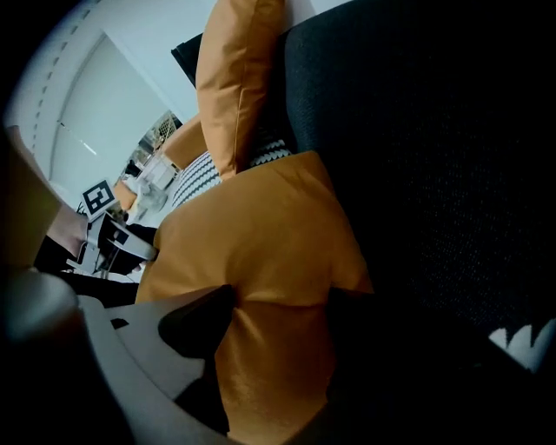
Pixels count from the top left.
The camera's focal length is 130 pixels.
Which is further into the scene, the spot at pixel 314,315 or the spot at pixel 313,146?
spot at pixel 313,146
Checking: how far is the spot at pixel 231,173 from my camera right now, in metres? Digits only.
0.314
Distance of the spot at pixel 251,311 from the lens, in metres? Digits only.
0.083
What is the distance between the camera and the spot at pixel 337,275, in metres? Digits only.
0.083
Tell me if the spot at pixel 236,155 is nearer to the camera than 0.2 m. Answer yes or no.
no
Depth reading at the spot at pixel 312,260, in metres? Digits only.
0.089
Give me the direct distance from the spot at pixel 313,146 to the spot at pixel 236,155. (Unit: metres) Digits only.
0.174
Can you measure the spot at pixel 312,260 to the spot at pixel 337,275, in metres? Digits only.
0.021
